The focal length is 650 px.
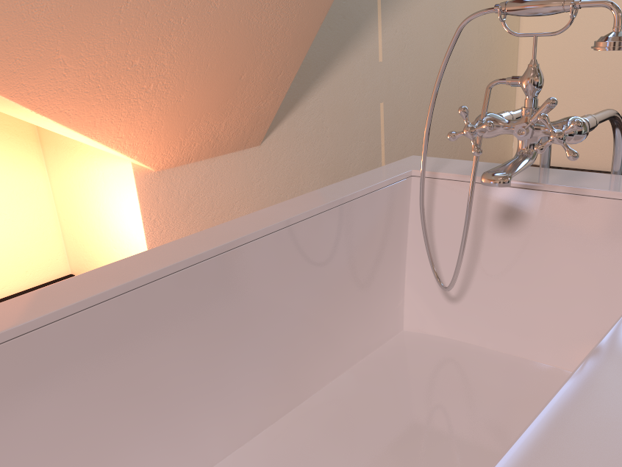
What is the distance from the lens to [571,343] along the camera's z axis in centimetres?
134

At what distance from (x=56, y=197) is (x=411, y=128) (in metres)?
1.78

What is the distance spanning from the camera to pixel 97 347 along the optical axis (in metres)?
0.93

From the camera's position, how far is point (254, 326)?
1.19m

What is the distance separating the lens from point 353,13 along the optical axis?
2.84 meters

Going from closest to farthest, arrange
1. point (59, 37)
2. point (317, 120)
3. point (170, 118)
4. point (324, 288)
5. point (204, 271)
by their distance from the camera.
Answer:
point (204, 271) → point (324, 288) → point (59, 37) → point (170, 118) → point (317, 120)

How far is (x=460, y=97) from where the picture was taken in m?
3.72

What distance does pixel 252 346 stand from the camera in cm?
119

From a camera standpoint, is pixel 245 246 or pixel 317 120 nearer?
pixel 245 246

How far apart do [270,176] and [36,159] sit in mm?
873

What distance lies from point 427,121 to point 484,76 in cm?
282

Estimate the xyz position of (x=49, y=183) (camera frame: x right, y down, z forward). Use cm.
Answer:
(-99, -19, 247)

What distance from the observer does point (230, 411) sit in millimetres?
1160

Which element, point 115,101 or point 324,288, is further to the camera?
point 115,101

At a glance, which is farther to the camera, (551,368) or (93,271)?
(551,368)

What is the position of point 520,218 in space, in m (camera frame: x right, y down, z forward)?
(0.45, -0.03, 1.39)

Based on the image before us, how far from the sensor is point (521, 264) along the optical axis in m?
1.40

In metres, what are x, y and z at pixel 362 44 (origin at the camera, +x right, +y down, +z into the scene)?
(0.23, -0.85, 2.93)

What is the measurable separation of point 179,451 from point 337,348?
0.42m

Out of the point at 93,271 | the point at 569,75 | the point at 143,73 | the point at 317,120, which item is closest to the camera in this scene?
the point at 93,271

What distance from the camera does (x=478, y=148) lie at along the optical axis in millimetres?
1176

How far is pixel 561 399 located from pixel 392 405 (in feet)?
2.23

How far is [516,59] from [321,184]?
2063 mm
